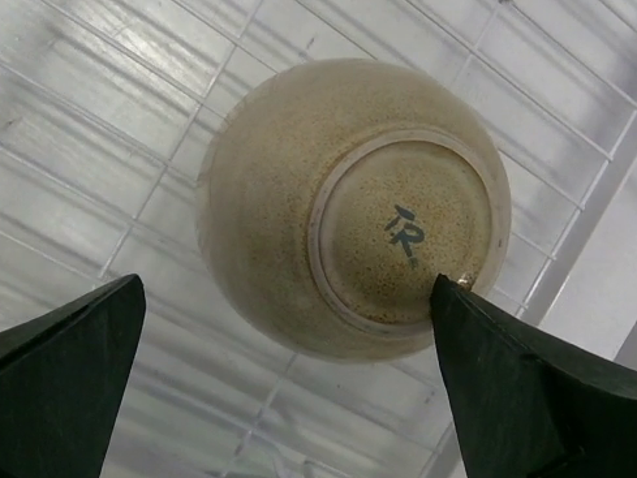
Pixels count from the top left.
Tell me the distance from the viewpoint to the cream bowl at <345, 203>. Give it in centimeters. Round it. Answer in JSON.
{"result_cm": 14}
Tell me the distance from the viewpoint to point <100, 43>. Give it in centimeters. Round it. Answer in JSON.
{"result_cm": 22}
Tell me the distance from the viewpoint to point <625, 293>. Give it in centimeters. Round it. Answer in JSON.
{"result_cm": 31}
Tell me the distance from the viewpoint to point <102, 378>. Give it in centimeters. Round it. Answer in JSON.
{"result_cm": 12}
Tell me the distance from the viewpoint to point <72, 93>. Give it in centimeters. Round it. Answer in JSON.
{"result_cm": 22}
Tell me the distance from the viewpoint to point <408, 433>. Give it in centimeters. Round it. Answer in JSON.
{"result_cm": 29}
